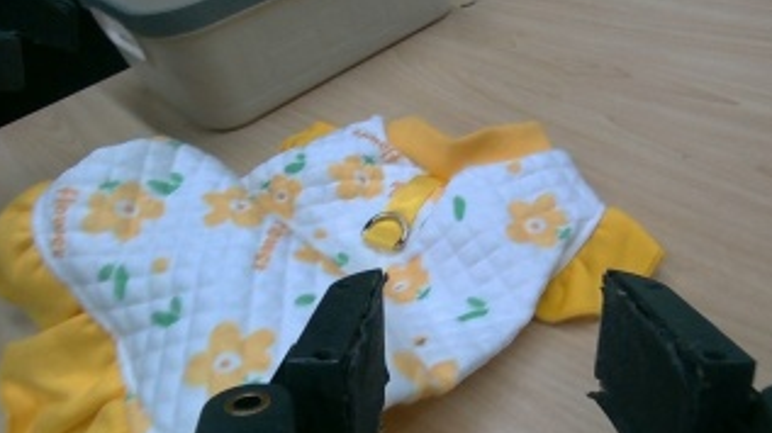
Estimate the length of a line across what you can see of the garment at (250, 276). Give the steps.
True span ≈ 25.9 cm
Edge pixels: (5, 350), (581, 178)
Span in pixels = sqrt((581 - 5)^2 + (350 - 178)^2) = 601 px
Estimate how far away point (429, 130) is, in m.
0.296
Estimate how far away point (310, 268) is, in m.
0.202
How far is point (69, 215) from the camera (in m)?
0.218
